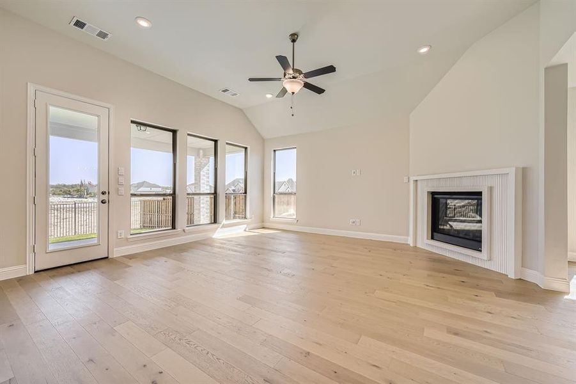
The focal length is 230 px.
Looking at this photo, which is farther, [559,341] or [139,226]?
[139,226]

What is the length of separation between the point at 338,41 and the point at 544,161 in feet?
9.66

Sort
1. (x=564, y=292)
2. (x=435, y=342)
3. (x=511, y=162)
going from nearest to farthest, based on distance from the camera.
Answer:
(x=435, y=342)
(x=564, y=292)
(x=511, y=162)

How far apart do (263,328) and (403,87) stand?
4599mm

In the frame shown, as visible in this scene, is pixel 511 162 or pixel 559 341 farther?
pixel 511 162

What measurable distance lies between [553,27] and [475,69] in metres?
0.93

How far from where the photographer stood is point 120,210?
3.96m

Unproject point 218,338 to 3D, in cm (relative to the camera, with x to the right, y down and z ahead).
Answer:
(-52, 108, 173)

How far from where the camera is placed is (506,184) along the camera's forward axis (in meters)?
3.03

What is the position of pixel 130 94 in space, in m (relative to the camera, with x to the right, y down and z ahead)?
(-2.75, -1.70, 4.07)

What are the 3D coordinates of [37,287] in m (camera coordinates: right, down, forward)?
(-2.83, 1.08, 2.64)

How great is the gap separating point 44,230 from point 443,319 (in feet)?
15.8

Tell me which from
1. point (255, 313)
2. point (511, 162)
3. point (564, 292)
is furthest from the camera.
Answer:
point (511, 162)

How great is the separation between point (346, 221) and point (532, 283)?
3272 millimetres

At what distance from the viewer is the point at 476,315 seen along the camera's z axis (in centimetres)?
206

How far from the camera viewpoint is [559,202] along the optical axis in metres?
2.61

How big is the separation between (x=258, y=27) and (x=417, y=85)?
301 centimetres

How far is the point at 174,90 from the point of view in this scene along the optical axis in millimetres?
4699

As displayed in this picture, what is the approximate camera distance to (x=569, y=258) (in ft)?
11.9

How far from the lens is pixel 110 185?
3.82m

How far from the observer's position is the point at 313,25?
10.0 ft

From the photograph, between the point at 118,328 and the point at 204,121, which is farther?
the point at 204,121

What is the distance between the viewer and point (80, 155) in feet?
11.5
